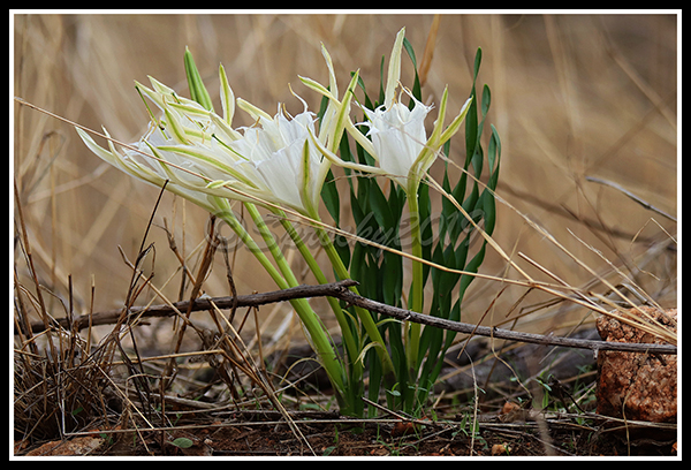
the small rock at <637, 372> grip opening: 6.9 cm
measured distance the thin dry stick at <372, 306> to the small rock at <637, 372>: 24.4 cm
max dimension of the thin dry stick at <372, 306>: 53.7 cm
